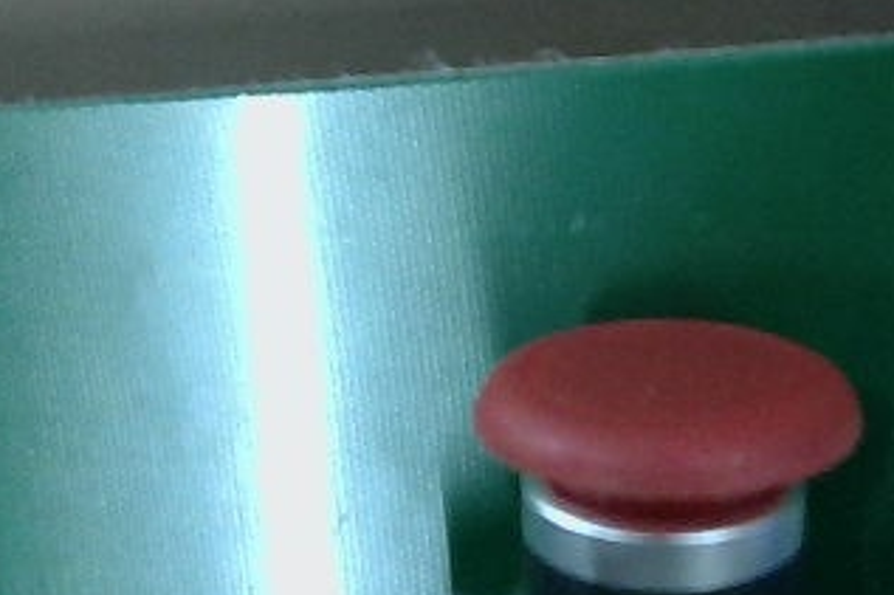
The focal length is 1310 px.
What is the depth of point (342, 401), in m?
0.16
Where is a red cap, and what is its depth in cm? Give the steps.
Pixel: (666, 404)
Endpoints: (475, 422), (861, 422)
Span in the image = 861 - 475 = 386 px
Real span: about 4.1 cm
Distance from the camera = focal length * real span / span in the image = 1310 * 4.1 / 386 = 13.9 cm
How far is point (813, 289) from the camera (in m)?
0.15
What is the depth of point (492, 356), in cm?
15.8
